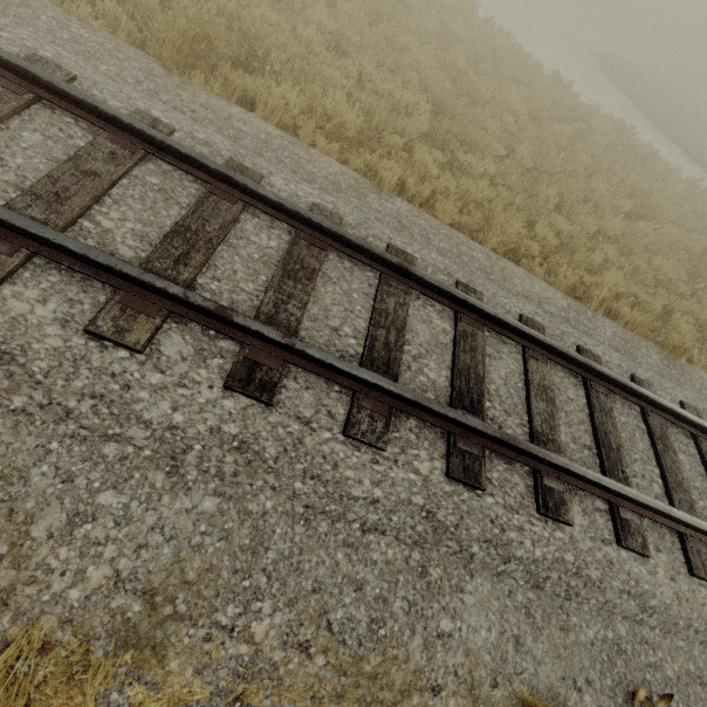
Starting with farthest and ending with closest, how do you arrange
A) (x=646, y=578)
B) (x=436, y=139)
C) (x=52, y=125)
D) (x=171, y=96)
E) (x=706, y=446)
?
(x=436, y=139), (x=706, y=446), (x=171, y=96), (x=646, y=578), (x=52, y=125)

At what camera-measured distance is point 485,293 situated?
4882 mm

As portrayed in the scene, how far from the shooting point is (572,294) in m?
6.95

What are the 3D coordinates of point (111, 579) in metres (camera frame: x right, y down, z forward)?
(-1.37, 1.28, 2.13)

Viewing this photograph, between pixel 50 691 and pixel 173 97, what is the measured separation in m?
5.43

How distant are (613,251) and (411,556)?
823cm

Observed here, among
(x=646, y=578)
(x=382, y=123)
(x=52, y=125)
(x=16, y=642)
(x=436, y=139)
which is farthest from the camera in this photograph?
(x=436, y=139)

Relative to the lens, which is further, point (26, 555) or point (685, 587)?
point (685, 587)

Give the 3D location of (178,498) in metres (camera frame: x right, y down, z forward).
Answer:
(-1.15, 0.94, 2.45)

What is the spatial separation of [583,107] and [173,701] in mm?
20767

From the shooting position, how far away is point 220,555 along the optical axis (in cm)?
240

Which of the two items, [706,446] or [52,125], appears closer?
[52,125]

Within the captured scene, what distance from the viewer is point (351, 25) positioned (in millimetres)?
8623

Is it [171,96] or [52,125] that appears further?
[171,96]

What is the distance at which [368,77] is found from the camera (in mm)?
7763

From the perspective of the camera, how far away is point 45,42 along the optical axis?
12.5 feet

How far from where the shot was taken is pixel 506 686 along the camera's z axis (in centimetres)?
280

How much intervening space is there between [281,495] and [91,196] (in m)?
2.86

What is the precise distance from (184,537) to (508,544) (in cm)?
258

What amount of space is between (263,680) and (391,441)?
1.73m

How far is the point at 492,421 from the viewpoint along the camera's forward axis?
380 cm

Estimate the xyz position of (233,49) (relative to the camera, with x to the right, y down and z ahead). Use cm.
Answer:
(-202, -509, 612)

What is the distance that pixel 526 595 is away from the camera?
3.20 meters
